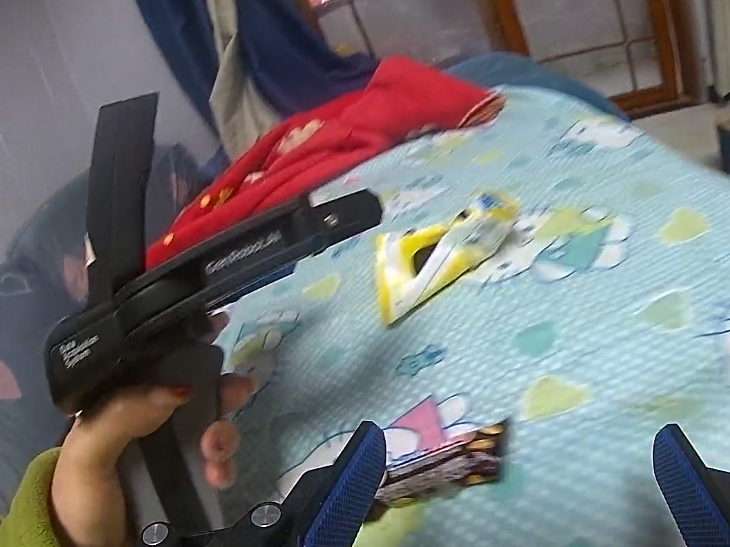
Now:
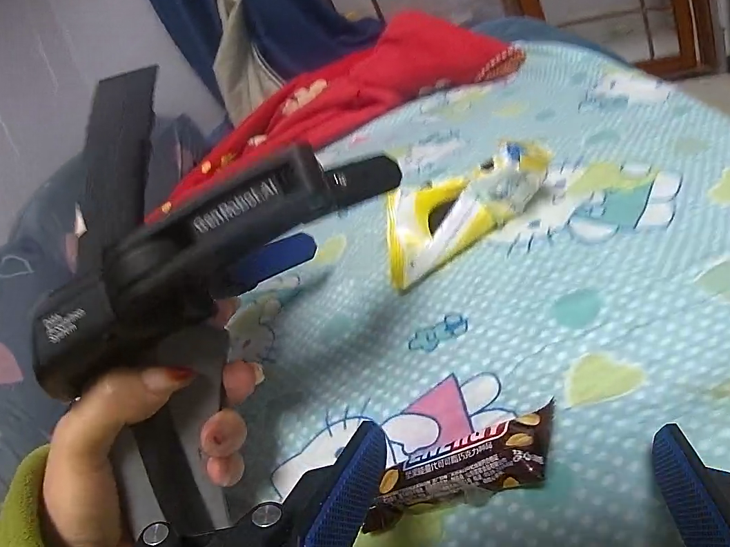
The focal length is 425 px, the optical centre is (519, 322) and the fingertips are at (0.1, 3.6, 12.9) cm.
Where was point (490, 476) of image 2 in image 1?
[459, 473]
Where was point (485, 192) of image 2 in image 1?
[461, 238]
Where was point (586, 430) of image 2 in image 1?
[537, 438]
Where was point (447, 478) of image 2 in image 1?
[424, 475]
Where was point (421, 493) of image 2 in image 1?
[403, 489]
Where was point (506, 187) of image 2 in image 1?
[479, 234]
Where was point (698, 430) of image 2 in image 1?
[629, 436]
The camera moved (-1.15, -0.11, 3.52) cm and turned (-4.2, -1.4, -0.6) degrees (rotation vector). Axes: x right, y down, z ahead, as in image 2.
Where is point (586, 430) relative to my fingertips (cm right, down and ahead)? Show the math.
Same point in image 1: (537, 438)
Lens distortion: small
With the camera's turn undone = (537, 438) rotated by (4.2, 1.4, 0.6) degrees = (546, 405)
Disparity in x = 546 - 586 = -40 px
Pixels from centre = 546 - 519 = 27 px
Depth = (focal length × move right - pixels from centre × move ahead) / disparity = (425 × (-1.15) - 27 × 3.52) / (-40) = (-488.75 - 95.04) / (-40) = -583.79 / (-40) = 14.6 cm
Right of the camera ≈ 2.4 cm
Down from the camera ≈ 3.9 cm
Offset = (right, down, depth) - fingertips = (2.4, 3.9, 14.6) - (0.1, 3.6, 12.9) = (2.3, 0.3, 1.7) cm
Between the fingers? no
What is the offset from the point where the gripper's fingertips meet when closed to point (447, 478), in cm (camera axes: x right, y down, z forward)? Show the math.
Same point in image 1: (424, 475)
Lens distortion: too large to triangulate
Estimated depth ≈ 13.3 cm
Right of the camera ≈ -2.4 cm
Down from the camera ≈ 5.2 cm
Offset = (right, down, depth) - fingertips = (-2.4, 5.2, 13.3) - (0.1, 3.6, 12.9) = (-2.5, 1.6, 0.4) cm
Between the fingers? maybe
